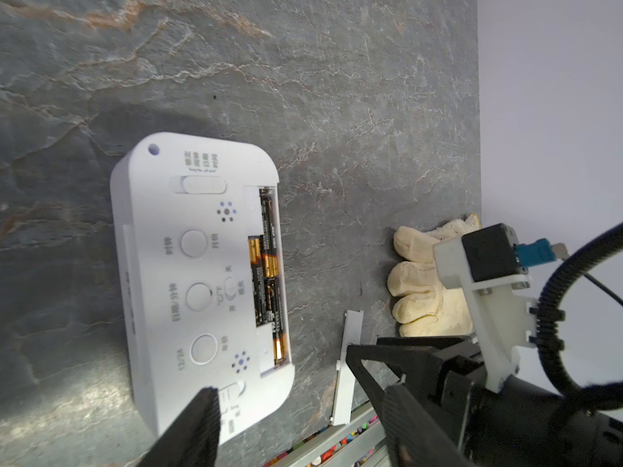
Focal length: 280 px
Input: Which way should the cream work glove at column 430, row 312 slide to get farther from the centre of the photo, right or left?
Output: right
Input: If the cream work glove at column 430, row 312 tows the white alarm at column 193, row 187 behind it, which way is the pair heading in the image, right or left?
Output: right
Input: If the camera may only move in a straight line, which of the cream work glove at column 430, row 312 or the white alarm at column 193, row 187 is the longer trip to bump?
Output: the cream work glove
